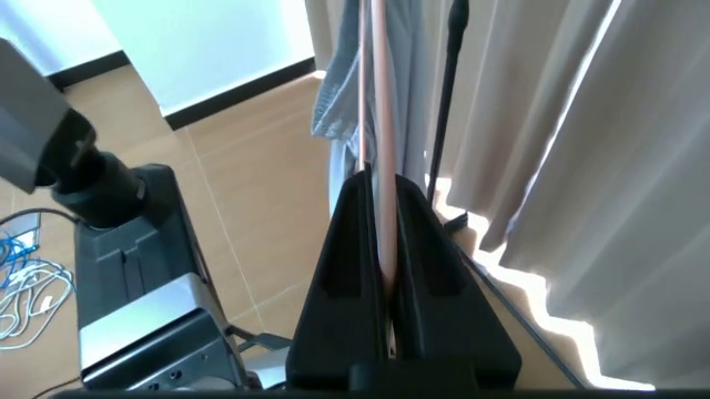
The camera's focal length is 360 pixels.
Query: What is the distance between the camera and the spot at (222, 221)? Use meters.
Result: Estimated at 1.484m.
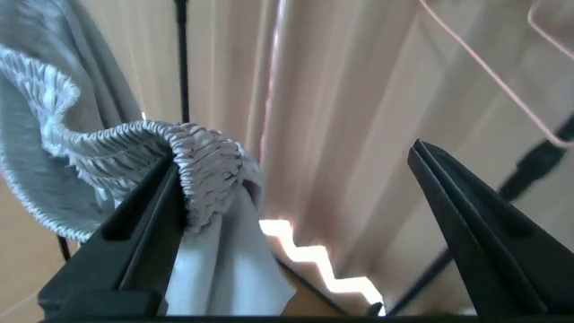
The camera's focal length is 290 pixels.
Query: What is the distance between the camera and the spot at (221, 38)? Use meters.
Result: Estimated at 0.776m.
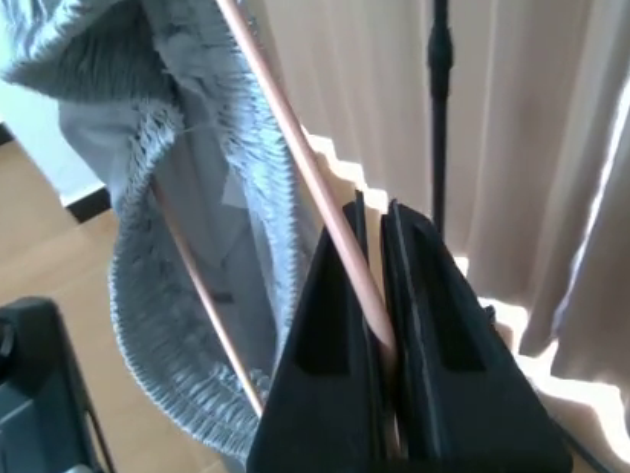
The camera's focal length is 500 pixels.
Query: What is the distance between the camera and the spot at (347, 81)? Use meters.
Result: Estimated at 1.072m.
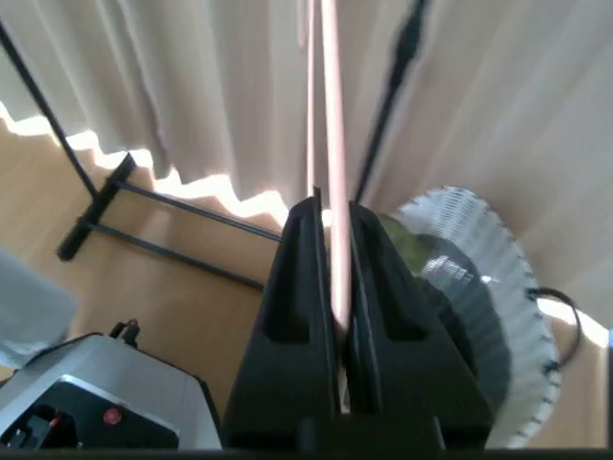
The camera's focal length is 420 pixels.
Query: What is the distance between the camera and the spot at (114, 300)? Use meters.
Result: Estimated at 1.098m.
